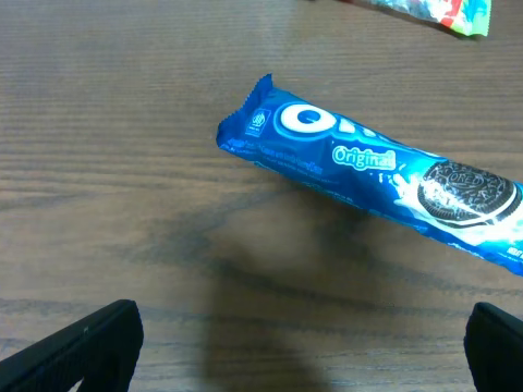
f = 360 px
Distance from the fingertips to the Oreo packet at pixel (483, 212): 11.5 cm.
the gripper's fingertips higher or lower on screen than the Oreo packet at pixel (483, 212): Lower.
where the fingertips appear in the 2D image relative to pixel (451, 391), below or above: Above.
